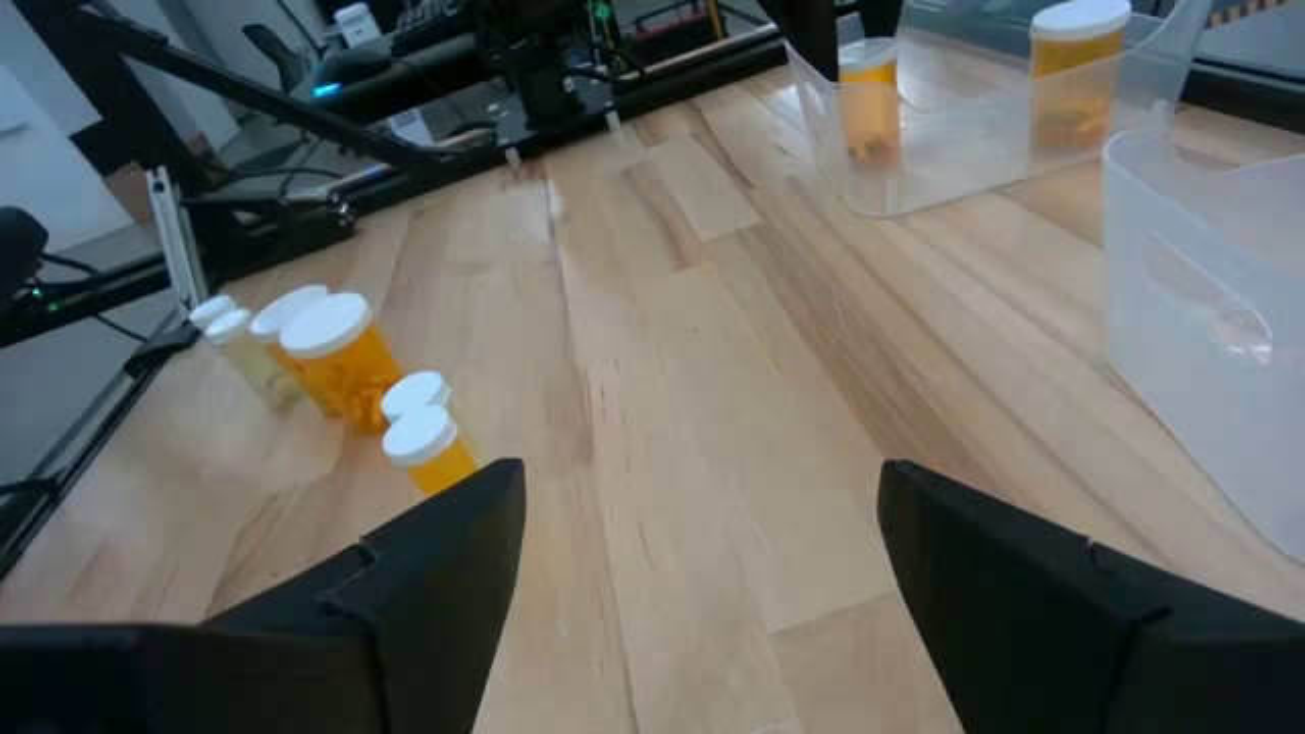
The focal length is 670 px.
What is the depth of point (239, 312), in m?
0.395
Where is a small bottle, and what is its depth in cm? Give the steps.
Location: (229, 337)
Edge pixels: (223, 319), (294, 403)
Size in the image = sqrt((294 - 223)^2 + (403 - 319)^2) = 110 px
Real size: about 6.5 cm
Distance from the camera = focal length * real size / size in the image = 670 * 6.5 / 110 = 39.6 cm
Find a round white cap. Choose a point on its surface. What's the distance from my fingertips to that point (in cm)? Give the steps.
Where the fingertips would meet: pixel (715, 483), depth: about 10.9 cm
Round white cap: pixel (333, 319), depth: about 33.0 cm
Forward = object depth - fingertip depth = 33.0 - 10.9 = 22.1 cm
Right of the fingertips: about -16.9 cm
Down from the fingertips: about -4.4 cm
Total distance = sqrt(forward^2 + right^2 + down^2) = sqrt(22.1^2 + (-16.9)^2 + (-4.4)^2) = 28.2 cm
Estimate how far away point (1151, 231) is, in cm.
20.2
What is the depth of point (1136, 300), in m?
0.225
